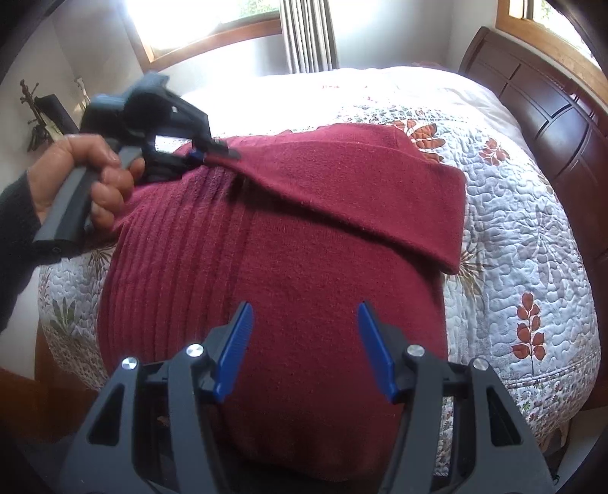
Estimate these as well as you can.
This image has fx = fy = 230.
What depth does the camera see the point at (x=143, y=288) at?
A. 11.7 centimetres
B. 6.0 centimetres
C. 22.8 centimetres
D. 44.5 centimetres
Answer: C. 22.8 centimetres
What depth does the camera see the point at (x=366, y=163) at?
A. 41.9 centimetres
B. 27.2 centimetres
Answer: B. 27.2 centimetres
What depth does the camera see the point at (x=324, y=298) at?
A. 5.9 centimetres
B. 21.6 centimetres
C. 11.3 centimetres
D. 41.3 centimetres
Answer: B. 21.6 centimetres
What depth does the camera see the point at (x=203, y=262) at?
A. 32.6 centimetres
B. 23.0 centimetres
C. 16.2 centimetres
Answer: B. 23.0 centimetres
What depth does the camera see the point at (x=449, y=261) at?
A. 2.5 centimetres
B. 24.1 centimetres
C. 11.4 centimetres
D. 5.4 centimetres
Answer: B. 24.1 centimetres
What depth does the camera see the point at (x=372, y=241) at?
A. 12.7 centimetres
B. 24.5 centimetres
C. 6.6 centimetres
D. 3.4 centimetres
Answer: B. 24.5 centimetres
